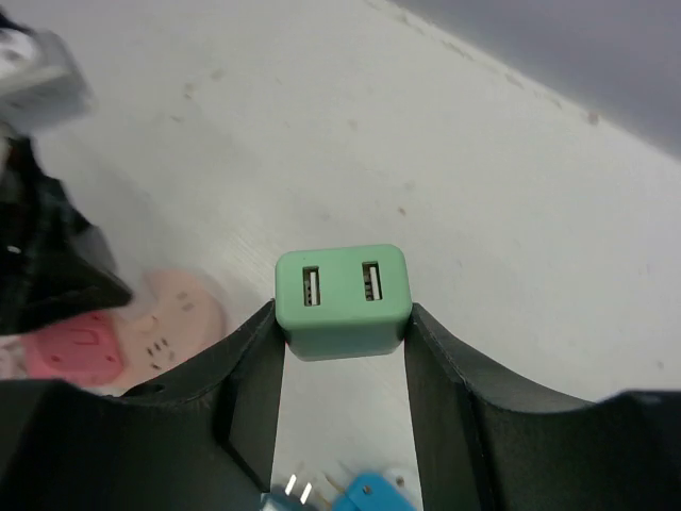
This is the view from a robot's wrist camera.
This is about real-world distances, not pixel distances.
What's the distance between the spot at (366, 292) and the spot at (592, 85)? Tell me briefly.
I get 44.1 centimetres.

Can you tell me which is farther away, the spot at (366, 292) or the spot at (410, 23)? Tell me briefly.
It's the spot at (410, 23).

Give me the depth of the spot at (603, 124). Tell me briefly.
It's about 41.4 centimetres away.

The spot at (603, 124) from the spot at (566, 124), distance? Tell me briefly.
Around 3.7 centimetres.

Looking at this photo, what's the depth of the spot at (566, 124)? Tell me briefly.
Looks like 41.5 centimetres.

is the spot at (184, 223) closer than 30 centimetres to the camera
no

